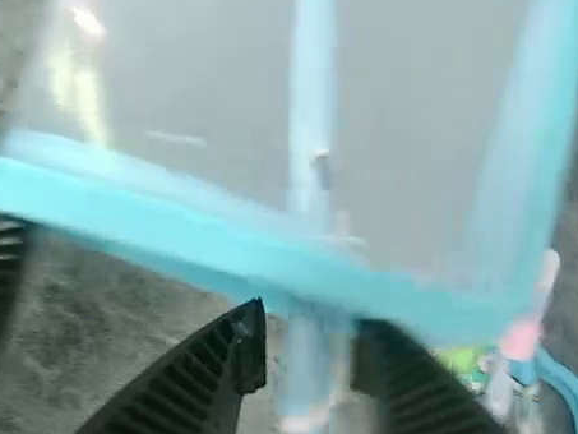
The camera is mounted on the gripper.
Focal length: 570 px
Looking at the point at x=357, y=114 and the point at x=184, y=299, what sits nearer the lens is the point at x=357, y=114.
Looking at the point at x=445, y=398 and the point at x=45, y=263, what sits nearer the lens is the point at x=445, y=398.
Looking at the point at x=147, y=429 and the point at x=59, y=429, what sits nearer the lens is the point at x=147, y=429.
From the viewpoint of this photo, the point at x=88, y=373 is 24 cm away.
